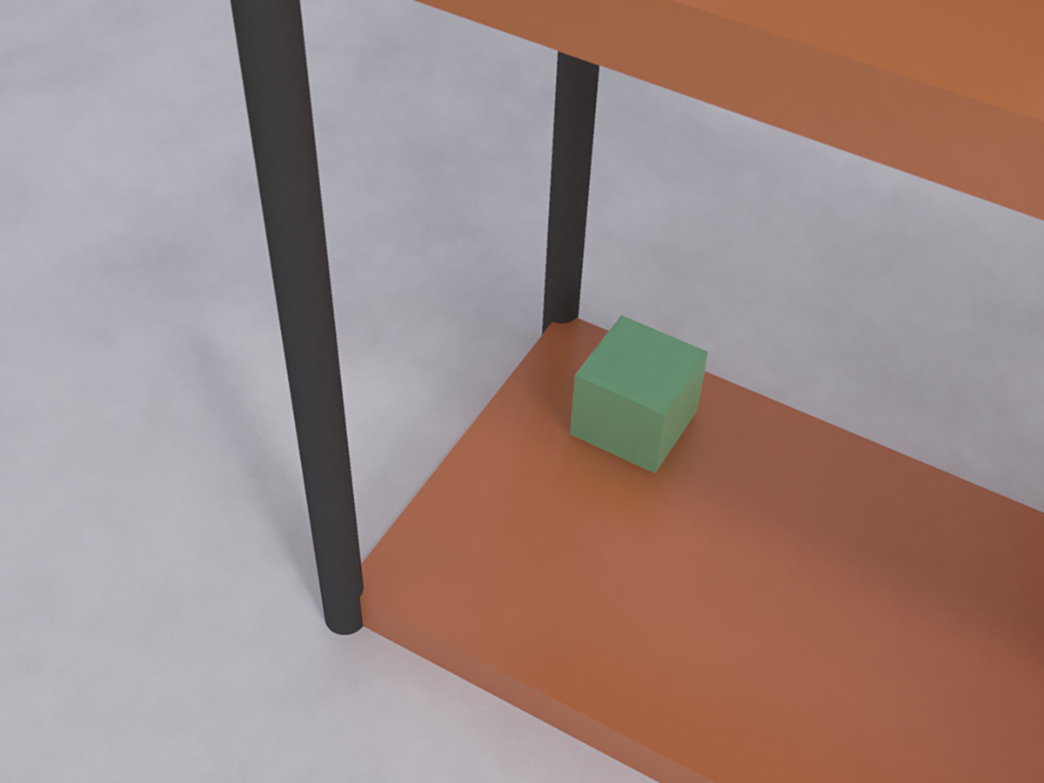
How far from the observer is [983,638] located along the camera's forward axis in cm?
44.3

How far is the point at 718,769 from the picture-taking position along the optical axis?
40.9 cm

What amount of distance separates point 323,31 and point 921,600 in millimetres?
428

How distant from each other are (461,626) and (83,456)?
0.553 feet

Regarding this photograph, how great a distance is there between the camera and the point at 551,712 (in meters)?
0.43

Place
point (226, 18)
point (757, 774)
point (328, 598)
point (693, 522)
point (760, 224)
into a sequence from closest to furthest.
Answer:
1. point (757, 774)
2. point (328, 598)
3. point (693, 522)
4. point (760, 224)
5. point (226, 18)

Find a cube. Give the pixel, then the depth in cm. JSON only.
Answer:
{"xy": [637, 392], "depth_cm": 46.4}

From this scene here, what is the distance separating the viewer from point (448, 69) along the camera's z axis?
26.68 inches

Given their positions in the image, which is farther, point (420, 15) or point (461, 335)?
point (420, 15)

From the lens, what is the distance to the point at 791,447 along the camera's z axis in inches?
19.50

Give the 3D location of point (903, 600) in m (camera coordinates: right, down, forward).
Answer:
(0.129, 0.071, 0.452)

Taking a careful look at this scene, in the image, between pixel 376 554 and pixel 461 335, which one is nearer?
pixel 376 554

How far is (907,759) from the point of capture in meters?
0.41

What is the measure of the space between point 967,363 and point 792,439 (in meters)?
0.10

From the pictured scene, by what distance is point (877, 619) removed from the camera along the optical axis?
0.45m

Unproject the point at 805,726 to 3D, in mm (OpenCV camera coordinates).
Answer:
(89, 105, 420)

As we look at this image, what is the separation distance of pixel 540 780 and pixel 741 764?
0.209ft

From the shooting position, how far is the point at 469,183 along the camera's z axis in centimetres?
61.9
